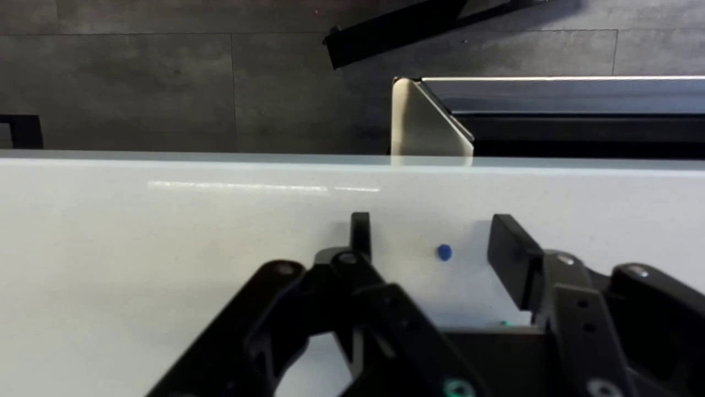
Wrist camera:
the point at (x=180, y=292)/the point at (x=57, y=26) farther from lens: The point at (x=57, y=26)
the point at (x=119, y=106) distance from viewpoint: 1.035 meters
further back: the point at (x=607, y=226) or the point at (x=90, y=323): The point at (x=90, y=323)
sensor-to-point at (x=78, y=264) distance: 0.196 meters
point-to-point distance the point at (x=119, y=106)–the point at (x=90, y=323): 1.005 meters
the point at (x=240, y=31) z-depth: 0.965 meters
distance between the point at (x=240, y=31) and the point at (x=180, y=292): 0.912 meters
